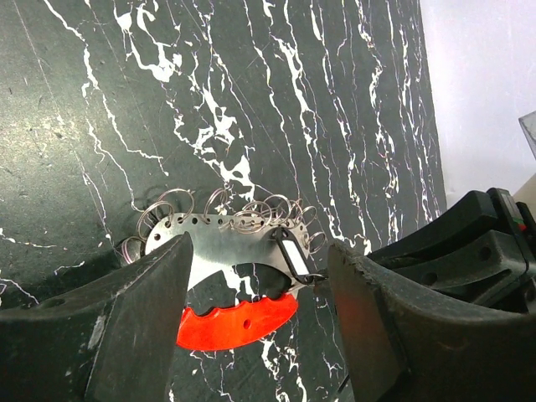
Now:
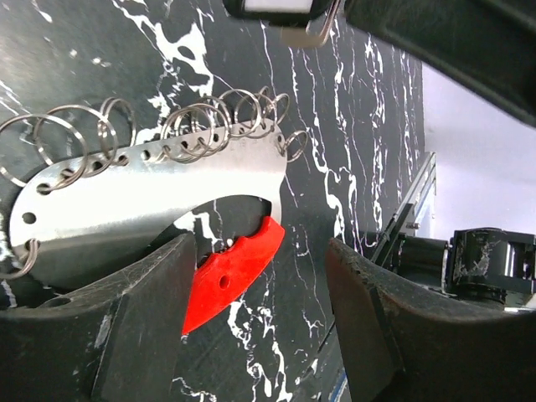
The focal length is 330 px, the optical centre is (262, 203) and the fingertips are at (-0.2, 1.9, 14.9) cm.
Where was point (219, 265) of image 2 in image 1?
[243, 310]
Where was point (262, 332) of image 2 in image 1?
[288, 367]
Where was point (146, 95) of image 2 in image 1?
[213, 205]
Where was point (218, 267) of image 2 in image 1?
[242, 311]
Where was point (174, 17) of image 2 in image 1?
[231, 155]
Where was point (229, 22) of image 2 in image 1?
[265, 147]
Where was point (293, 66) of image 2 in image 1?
[312, 165]
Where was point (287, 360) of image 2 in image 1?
[309, 394]
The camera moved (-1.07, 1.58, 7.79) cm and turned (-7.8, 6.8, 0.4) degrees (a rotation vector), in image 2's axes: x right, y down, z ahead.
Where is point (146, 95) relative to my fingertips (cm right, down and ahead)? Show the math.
Same point in image 1: (213, 205)
Lens distortion: small
Without the rotation = (213, 205) rotated by (7.8, -6.8, -0.4) degrees = (171, 160)
Shift in y = 160 − 95 = 65 px
Pixels from centre = 160 − 203 = -43 px
Depth = (focal length × move down − pixels from centre × move ahead) ÷ shift = (330 × 1.58 − (-43) × 7.79) ÷ 65 = (521.4 − (-334.97)) ÷ 65 = 856.37 ÷ 65 = 13.2 cm
Right of the camera = (x − centre x) × depth ÷ focal length = (146 − 262) × 13.2 ÷ 330 = -4.6 cm
Down from the camera = (y − centre y) × depth ÷ focal length = (95 − 203) × 13.2 ÷ 330 = -4.3 cm
From the fingertips = (right, down, depth) − fingertips = (-4.6, -4.3, 13.2) − (-0.2, 1.9, 14.9) = (-4.4, -6.2, -1.7) cm
Between the fingers? no
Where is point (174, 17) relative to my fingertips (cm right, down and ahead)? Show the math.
Same point in image 1: (231, 155)
Lens distortion: small
Without the rotation = (231, 155) rotated by (7.8, -6.8, -0.4) degrees = (189, 107)
Shift in y = 107 − 17 = 90 px
Pixels from centre = 107 − 203 = -96 px
Depth = (focal length × move down − pixels from centre × move ahead) ÷ shift = (330 × 1.58 − (-96) × 7.79) ÷ 90 = (521.4 − (-747.84)) ÷ 90 = 1269.24 ÷ 90 = 14.1 cm
Right of the camera ≈ -3.8 cm
Down from the camera ≈ -8.1 cm
From the fingertips = (right, down, depth) − fingertips = (-3.8, -8.1, 14.1) − (-0.2, 1.9, 14.9) = (-3.6, -10.0, -0.8) cm
Between the fingers? no
